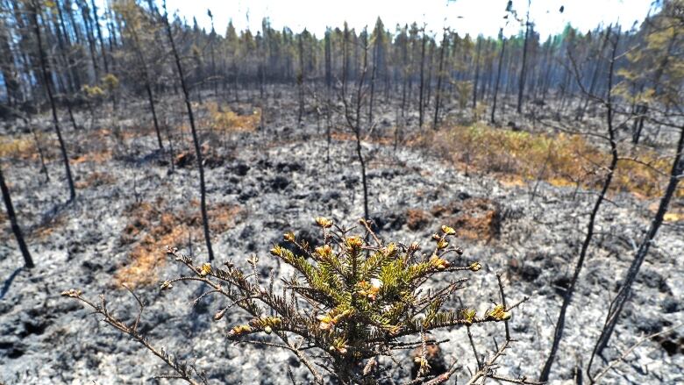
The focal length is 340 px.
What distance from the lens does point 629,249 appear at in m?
9.61

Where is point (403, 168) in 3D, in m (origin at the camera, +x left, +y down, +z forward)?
(-3.01, -1.15, 16.59)

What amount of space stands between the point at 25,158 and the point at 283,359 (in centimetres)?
2023

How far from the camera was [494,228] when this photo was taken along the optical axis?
1073cm

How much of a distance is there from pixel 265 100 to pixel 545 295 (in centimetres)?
3618

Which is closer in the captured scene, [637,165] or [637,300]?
[637,300]

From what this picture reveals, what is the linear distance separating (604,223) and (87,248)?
54.1 ft

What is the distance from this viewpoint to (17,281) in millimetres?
8789

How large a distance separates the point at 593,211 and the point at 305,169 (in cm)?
1330

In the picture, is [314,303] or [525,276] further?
[525,276]

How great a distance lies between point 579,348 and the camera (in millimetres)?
6785

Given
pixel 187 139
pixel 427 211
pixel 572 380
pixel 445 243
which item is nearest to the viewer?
pixel 445 243

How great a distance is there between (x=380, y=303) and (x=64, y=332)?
8.50 metres

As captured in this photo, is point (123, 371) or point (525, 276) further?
point (525, 276)

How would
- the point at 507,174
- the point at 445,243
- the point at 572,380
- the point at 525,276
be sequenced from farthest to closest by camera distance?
the point at 507,174 → the point at 525,276 → the point at 572,380 → the point at 445,243

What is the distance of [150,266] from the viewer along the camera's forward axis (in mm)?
9633

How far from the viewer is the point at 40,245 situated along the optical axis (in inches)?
413

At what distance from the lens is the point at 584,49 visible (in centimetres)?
5147

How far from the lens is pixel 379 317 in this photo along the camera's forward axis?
6.32ft

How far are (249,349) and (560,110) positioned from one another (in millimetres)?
43398

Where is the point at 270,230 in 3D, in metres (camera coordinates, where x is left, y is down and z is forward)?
(2.39, 1.26, 11.39)

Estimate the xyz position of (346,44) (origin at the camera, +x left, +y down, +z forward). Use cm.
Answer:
(-65, -1990, 4575)

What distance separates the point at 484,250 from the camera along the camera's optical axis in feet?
32.4
